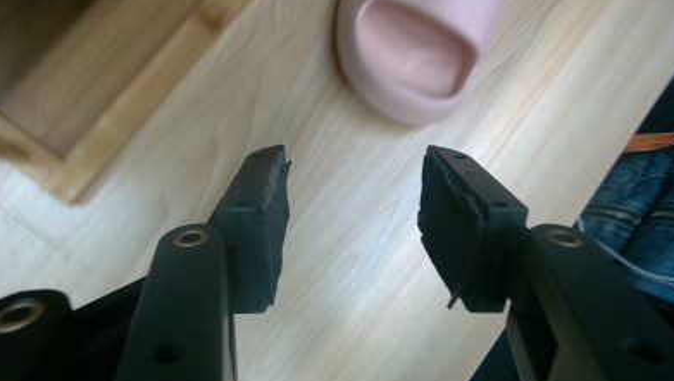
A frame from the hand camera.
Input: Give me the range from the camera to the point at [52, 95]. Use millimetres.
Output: 240 mm.
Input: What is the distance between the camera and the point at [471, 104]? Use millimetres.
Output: 290 mm.
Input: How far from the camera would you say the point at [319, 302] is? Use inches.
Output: 11 in.
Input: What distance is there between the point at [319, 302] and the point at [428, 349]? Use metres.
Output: 0.09 m.
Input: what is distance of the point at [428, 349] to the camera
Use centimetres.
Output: 28 cm.
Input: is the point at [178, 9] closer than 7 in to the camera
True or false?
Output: False.
